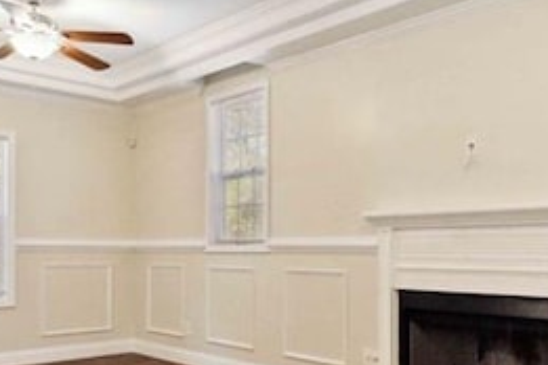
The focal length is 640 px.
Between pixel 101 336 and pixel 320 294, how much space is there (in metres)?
2.95

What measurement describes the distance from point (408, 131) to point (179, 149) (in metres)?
2.87

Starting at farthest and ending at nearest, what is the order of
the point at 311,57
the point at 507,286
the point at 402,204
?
the point at 311,57
the point at 402,204
the point at 507,286

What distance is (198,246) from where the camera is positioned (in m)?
6.09

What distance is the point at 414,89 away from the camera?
425cm

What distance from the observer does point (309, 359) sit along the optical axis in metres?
4.78

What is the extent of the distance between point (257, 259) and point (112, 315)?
2.21 metres

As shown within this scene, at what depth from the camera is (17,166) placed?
6393 mm

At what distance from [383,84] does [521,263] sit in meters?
1.61

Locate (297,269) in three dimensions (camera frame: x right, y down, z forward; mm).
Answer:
(194, 691, 4987)

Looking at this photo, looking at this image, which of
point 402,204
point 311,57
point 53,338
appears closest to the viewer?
point 402,204

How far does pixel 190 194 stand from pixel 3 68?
1.94m

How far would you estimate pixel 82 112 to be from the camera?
6880 mm

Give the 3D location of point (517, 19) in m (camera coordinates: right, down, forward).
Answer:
(1.41, -0.93, 3.71)

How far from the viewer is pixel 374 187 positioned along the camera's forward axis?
4459mm

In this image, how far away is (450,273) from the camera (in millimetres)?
3871

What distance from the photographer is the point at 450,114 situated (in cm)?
402

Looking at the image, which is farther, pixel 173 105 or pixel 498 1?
pixel 173 105

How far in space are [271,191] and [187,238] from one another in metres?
1.37

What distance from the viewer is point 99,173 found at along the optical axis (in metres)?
6.93

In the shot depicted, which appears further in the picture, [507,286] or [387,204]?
[387,204]

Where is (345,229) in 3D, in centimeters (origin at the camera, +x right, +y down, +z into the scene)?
(53, 35, 465)

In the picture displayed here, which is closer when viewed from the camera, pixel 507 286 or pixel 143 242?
pixel 507 286
